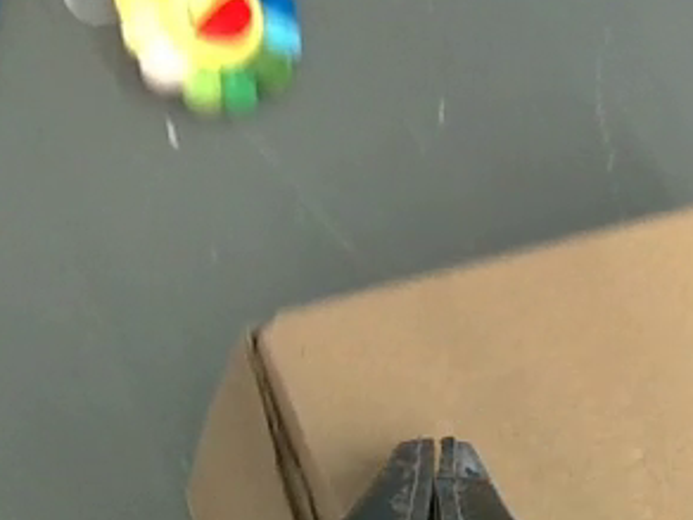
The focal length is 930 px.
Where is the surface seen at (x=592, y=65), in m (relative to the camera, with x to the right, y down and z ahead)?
(0.115, -0.090, 0.433)

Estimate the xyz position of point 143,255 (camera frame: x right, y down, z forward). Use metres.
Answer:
(-0.075, -0.001, 0.353)

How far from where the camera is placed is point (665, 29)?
450mm

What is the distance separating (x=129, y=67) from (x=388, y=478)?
0.953ft

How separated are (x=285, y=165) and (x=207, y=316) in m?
0.071

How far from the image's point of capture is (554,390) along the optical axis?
0.553 ft

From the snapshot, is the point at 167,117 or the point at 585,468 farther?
the point at 167,117

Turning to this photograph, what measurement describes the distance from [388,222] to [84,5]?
0.146 m

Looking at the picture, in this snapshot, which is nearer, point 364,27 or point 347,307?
point 347,307

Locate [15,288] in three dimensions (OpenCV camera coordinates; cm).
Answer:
(-11.7, 1.1, 33.9)

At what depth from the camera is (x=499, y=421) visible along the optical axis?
6.45 inches

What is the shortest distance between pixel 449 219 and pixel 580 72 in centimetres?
10.4

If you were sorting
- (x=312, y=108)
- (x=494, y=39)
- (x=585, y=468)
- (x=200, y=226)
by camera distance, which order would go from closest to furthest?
(x=585, y=468) → (x=200, y=226) → (x=312, y=108) → (x=494, y=39)

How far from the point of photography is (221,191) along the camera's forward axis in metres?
0.370

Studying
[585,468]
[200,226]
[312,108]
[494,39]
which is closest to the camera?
[585,468]

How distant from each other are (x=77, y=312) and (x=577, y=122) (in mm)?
231

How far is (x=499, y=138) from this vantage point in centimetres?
40.7

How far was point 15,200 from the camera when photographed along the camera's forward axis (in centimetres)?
35.1

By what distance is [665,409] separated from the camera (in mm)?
171

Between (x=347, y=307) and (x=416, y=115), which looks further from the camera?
(x=416, y=115)

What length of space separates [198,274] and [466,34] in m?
0.167

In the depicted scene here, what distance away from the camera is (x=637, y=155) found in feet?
1.379

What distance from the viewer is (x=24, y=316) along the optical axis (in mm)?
336
